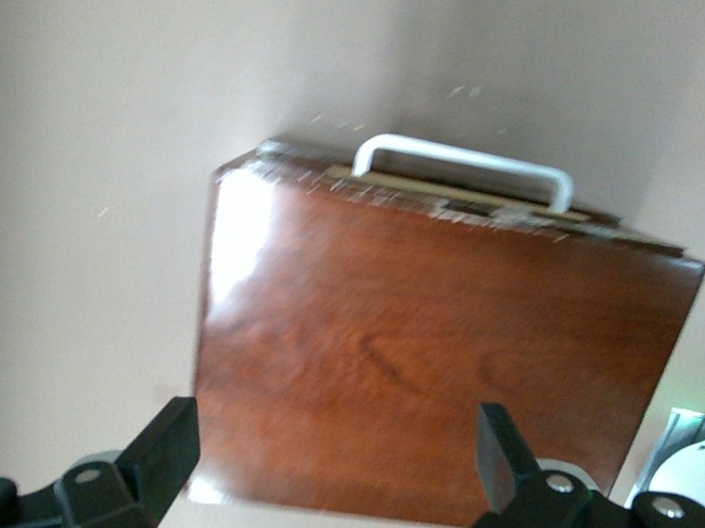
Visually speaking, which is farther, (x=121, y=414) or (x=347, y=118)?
(x=121, y=414)

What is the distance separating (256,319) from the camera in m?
0.332

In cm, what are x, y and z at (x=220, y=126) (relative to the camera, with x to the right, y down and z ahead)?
(-13.7, -14.3, 49.4)

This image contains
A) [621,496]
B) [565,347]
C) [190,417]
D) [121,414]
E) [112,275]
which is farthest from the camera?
[621,496]

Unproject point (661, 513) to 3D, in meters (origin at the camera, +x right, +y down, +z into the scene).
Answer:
(0.060, 0.049, 0.093)

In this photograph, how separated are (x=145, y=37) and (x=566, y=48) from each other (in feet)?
1.386

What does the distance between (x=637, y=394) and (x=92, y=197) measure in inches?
21.61

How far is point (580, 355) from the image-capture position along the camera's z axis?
0.352 m

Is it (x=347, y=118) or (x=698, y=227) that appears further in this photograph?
(x=698, y=227)

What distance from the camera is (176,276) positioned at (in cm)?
54.1

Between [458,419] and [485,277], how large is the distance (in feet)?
0.375

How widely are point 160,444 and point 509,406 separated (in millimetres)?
298

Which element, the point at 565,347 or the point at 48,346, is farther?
the point at 48,346

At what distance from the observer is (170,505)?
0.404ft

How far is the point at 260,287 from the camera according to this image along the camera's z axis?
0.325m

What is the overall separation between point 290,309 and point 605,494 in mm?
304

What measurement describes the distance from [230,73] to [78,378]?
40.5cm

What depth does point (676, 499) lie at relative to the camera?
0.098 m

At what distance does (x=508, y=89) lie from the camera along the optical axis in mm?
491

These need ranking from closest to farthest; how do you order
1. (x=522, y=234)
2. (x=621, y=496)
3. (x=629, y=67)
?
(x=522, y=234)
(x=629, y=67)
(x=621, y=496)

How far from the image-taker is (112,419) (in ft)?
1.944

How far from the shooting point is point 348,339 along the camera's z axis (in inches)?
13.35

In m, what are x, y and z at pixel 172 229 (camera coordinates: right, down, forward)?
(-0.199, -0.038, 0.525)
